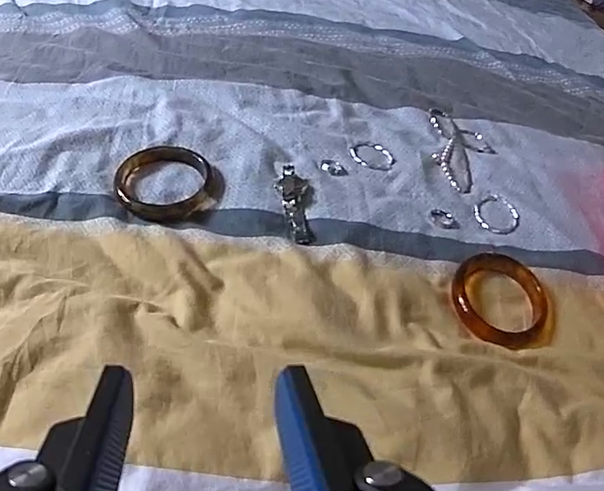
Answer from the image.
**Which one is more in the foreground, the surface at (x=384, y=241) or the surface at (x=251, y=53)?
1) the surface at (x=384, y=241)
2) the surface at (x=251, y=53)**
1) the surface at (x=384, y=241)

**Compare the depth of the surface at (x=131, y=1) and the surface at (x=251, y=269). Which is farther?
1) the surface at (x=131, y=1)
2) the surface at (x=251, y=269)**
1) the surface at (x=131, y=1)

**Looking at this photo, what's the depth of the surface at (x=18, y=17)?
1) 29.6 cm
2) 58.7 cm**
2) 58.7 cm

